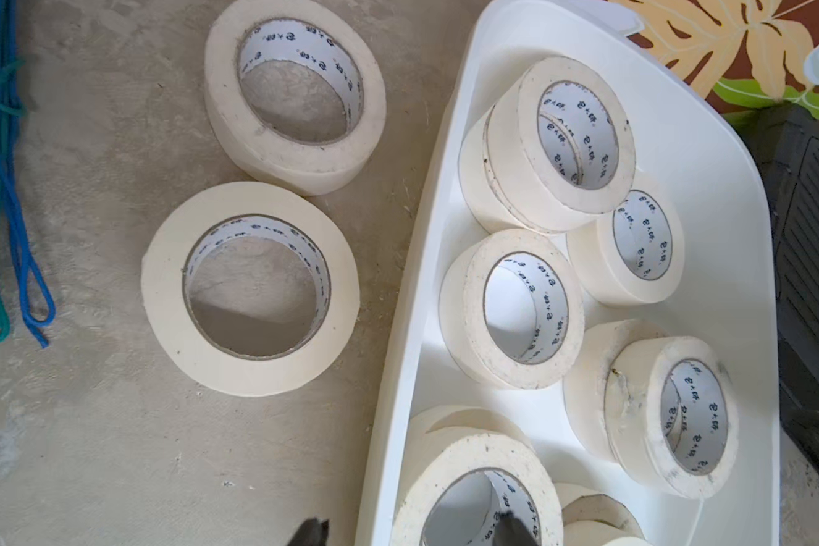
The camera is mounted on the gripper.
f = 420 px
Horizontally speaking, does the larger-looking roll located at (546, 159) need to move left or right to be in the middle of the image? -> Left.
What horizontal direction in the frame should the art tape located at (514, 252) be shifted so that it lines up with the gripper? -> Left.
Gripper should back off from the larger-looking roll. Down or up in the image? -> Down.
